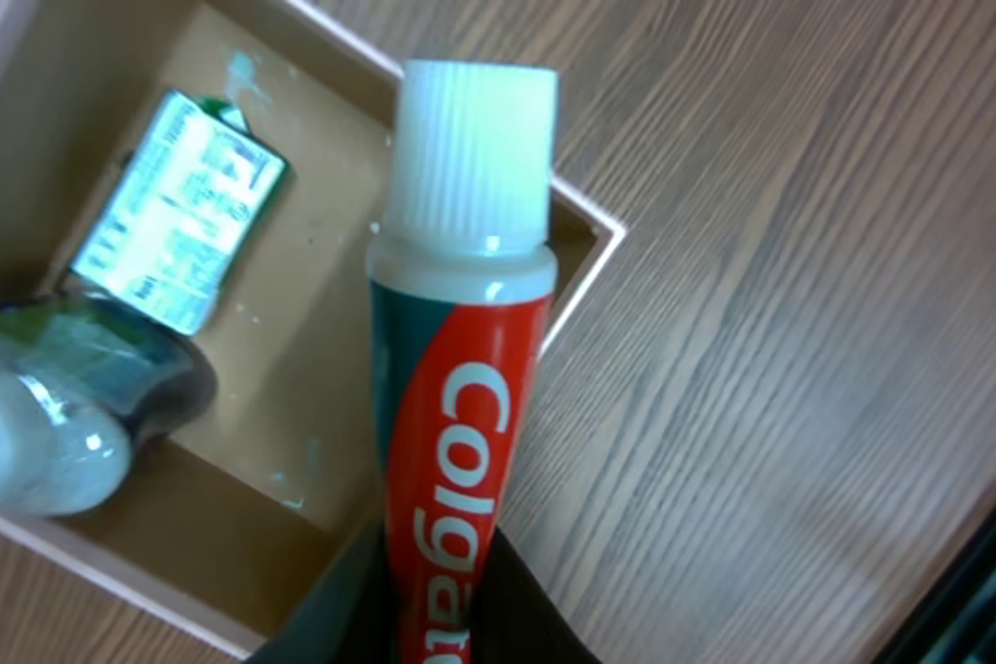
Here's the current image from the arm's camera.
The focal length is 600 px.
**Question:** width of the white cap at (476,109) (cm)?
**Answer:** 1.7 cm

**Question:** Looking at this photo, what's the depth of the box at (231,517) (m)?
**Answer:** 0.264 m

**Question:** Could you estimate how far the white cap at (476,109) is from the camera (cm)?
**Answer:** 6.1 cm

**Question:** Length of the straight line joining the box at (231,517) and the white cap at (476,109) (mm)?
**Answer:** 246 mm

